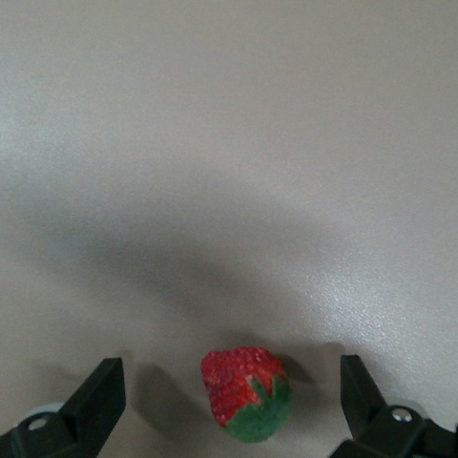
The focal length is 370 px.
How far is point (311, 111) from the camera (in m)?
0.165
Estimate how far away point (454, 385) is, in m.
0.153
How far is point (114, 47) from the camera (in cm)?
16.8
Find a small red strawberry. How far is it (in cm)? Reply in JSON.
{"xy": [246, 379], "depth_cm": 13.0}
